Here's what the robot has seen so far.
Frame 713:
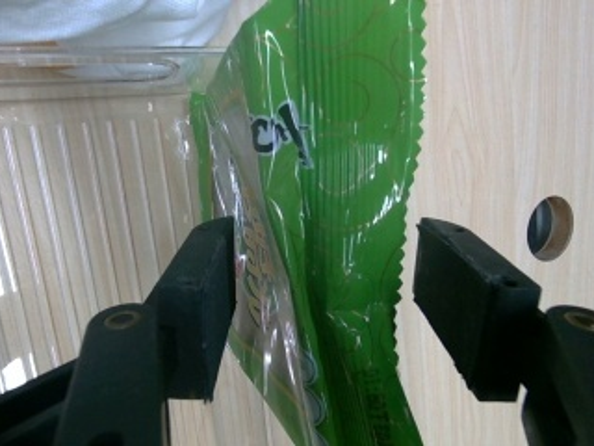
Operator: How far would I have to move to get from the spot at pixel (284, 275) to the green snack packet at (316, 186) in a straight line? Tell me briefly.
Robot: Just about 0.7 inches.
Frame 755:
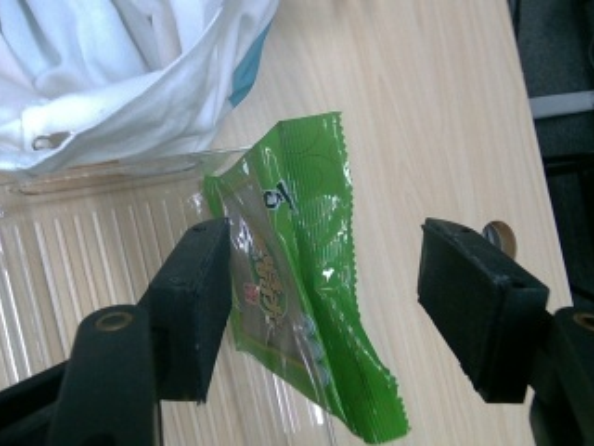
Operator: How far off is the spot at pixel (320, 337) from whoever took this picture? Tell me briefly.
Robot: It's 5.6 inches away.
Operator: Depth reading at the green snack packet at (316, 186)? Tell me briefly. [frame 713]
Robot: 3.0 inches or so.
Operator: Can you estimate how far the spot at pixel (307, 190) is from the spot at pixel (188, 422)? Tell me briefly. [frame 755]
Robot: Approximately 7.8 inches.
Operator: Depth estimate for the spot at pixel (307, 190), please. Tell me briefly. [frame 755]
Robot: That's 5.5 inches.
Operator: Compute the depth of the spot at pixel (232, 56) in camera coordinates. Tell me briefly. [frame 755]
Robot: 7.8 inches.
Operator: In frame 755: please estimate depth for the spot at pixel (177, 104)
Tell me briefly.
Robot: It's about 6.7 inches away.
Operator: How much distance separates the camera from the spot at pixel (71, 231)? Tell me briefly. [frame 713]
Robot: The spot at pixel (71, 231) sits about 7.4 inches away.
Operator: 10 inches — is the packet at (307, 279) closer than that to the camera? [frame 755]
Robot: yes
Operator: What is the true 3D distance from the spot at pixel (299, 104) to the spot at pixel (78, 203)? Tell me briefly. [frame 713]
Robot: It comes to 6.0 inches.
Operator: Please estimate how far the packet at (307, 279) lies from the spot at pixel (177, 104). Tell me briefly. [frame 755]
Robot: It comes to 3.7 inches.
